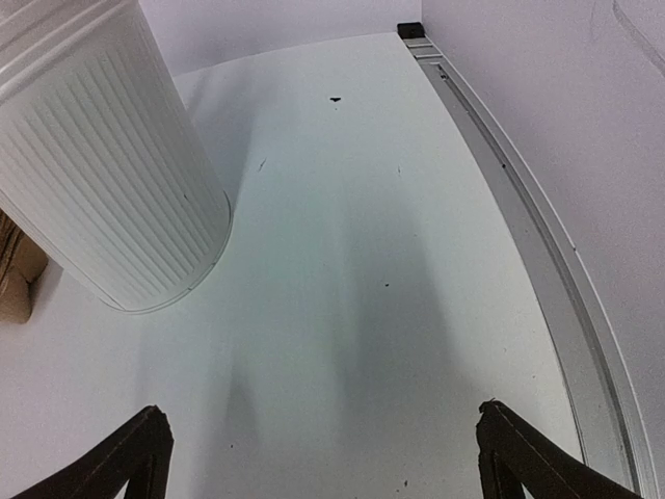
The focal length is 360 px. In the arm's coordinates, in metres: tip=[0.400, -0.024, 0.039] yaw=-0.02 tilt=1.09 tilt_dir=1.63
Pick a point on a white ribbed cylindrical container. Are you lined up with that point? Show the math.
White ribbed cylindrical container: pixel (104, 156)
Spot straight below the gripper: (339, 444)
Gap right in the image ≈ -0.075 m
Gap up in the image ≈ 0.083 m
Image right, in the arm's axes = (cos(yaw), sin(yaw)) = (cos(-0.02), sin(-0.02)) = (1.000, -0.020)
Image up, in the arm's axes = (-sin(yaw), cos(yaw)) = (0.020, 1.000)
Move = gap right × image right + gap up × image up = -0.075 × (1.000, -0.020) + 0.083 × (0.020, 1.000) = (-0.073, 0.085) m
Goal = tip + move = (0.400, -0.024) + (-0.073, 0.085) = (0.327, 0.061) m
Distance to move = √((-0.073)² + 0.085²) = 0.112 m
Lined up (within 0.02 m)? 0.112 ≥ 0.02, so no
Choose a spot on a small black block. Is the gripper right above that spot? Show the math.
Small black block: pixel (410, 30)
Spot straight below the gripper: (339, 444)
Gap right in the image ≈ 0.101 m
Gap up in the image ≈ 0.407 m
Image right, in the arm's axes = (cos(yaw), sin(yaw)) = (cos(-0.02), sin(-0.02)) = (1.000, -0.020)
Image up, in the arm's axes = (-sin(yaw), cos(yaw)) = (0.020, 1.000)
Move = gap right × image right + gap up × image up = 0.101 × (1.000, -0.020) + 0.407 × (0.020, 1.000) = (0.109, 0.405) m
Goal = tip + move = (0.400, -0.024) + (0.109, 0.405) = (0.509, 0.381) m
Distance to move = √(0.109² + 0.405²) = 0.419 m
Lined up (within 0.02 m)? 0.419 ≥ 0.02, so no
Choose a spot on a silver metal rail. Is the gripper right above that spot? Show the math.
Silver metal rail: pixel (531, 239)
Spot straight below the gripper: (339, 444)
Gap right in the image ≈ 0.118 m
Gap up in the image ≈ 0.102 m
Image right, in the arm's axes = (cos(yaw), sin(yaw)) = (cos(-0.02), sin(-0.02)) = (1.000, -0.020)
Image up, in the arm's axes = (-sin(yaw), cos(yaw)) = (0.020, 1.000)
Move = gap right × image right + gap up × image up = 0.118 × (1.000, -0.020) + 0.102 × (0.020, 1.000) = (0.120, 0.100) m
Goal = tip + move = (0.400, -0.024) + (0.120, 0.100) = (0.520, 0.076) m
Distance to move = √(0.120² + 0.100²) = 0.156 m
Lined up (within 0.02 m)? 0.156 ≥ 0.02, so no
